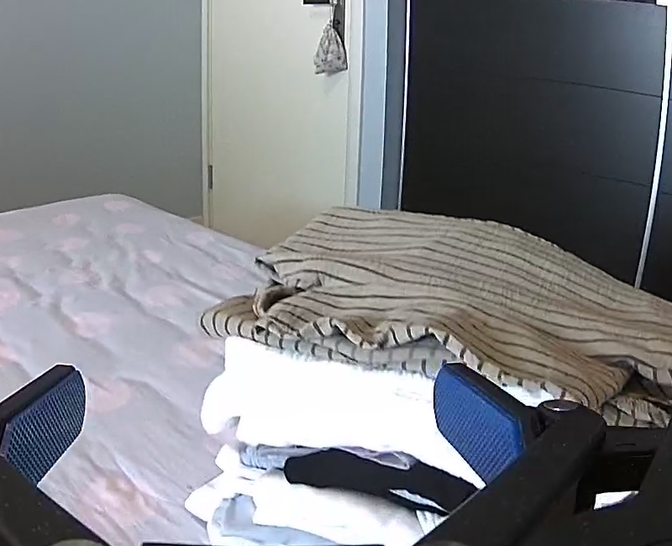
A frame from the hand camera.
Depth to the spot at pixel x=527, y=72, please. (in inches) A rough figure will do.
67 inches
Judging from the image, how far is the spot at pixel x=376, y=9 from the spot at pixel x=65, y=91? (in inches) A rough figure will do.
46 inches
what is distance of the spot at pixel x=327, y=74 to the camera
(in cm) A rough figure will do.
213 centimeters
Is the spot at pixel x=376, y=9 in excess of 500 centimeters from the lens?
no
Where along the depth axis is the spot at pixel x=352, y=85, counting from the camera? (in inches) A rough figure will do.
82 inches
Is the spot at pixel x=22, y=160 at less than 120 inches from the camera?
yes
